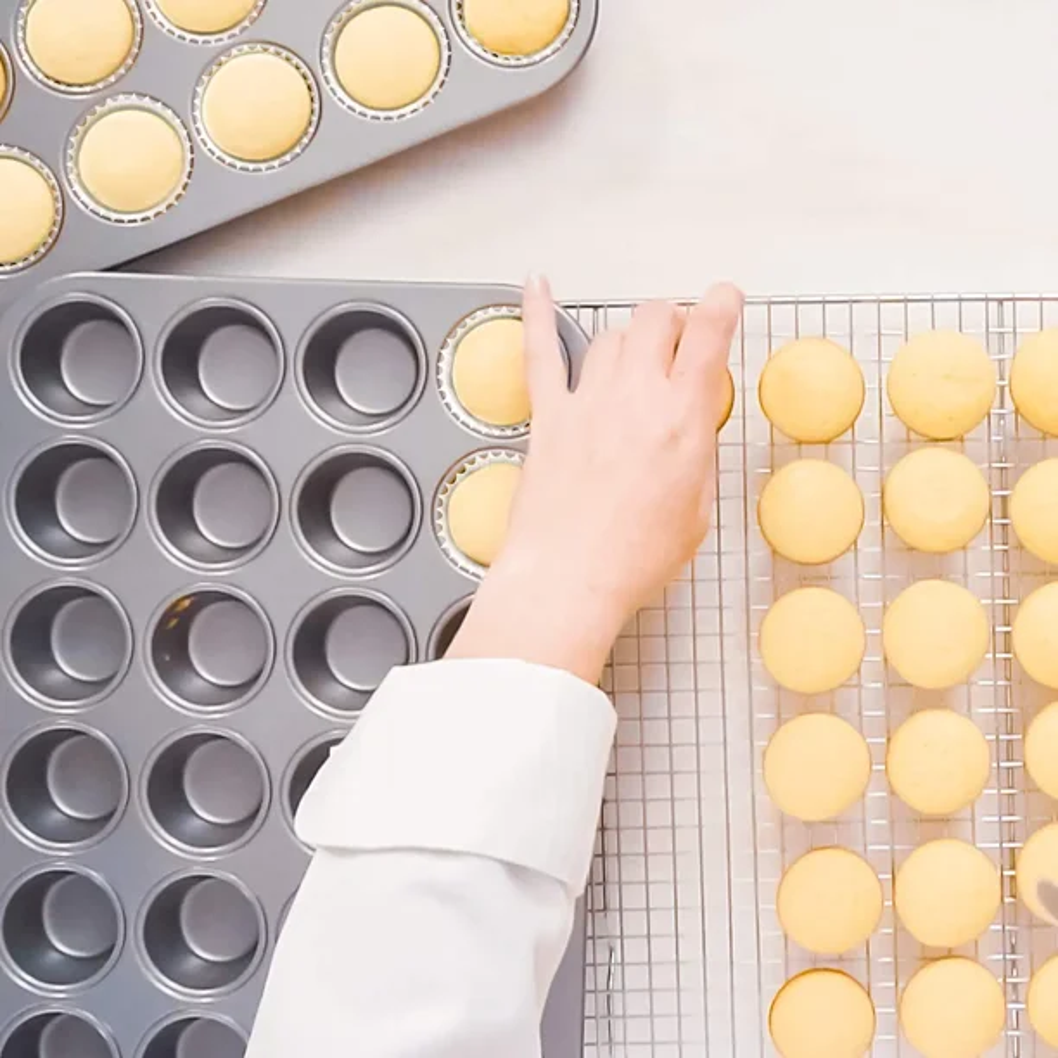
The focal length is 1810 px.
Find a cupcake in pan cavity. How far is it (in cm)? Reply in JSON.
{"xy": [73, 502], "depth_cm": 72.7}
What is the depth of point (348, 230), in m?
0.758
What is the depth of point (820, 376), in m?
0.678
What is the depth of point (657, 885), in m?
0.741
